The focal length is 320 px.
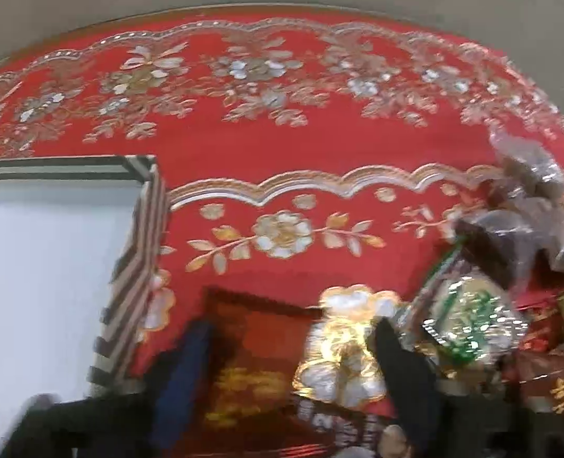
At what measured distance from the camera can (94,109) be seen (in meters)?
0.214

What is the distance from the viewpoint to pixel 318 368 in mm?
125

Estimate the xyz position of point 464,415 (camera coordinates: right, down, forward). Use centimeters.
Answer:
(4.5, 4.6, 6.0)

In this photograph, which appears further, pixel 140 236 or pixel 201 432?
pixel 140 236

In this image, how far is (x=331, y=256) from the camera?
156 millimetres

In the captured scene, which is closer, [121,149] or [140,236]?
[140,236]

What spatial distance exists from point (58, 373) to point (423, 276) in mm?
184

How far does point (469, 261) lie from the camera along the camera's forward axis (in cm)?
13.6

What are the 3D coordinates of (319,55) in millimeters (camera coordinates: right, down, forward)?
(36, -170, 281)

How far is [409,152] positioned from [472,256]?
96 mm

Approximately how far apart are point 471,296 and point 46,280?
0.206 meters

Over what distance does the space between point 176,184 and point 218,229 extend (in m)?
0.041

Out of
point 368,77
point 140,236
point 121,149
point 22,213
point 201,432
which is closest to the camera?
point 201,432

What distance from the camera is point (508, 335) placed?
114 millimetres

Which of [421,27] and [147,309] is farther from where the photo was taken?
[421,27]

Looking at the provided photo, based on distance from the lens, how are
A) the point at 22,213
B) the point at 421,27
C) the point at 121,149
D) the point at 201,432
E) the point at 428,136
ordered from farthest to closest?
the point at 421,27 > the point at 428,136 > the point at 121,149 > the point at 22,213 > the point at 201,432

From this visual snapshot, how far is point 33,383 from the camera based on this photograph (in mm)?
102

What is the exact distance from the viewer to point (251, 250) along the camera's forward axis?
0.506ft

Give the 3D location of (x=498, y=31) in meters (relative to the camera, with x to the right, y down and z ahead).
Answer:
(0.416, -0.390, 0.429)

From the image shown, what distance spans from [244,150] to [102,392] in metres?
0.154

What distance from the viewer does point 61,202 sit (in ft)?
0.495

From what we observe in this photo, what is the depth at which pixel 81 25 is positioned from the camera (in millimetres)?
338

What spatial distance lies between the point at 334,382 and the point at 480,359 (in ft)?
0.209
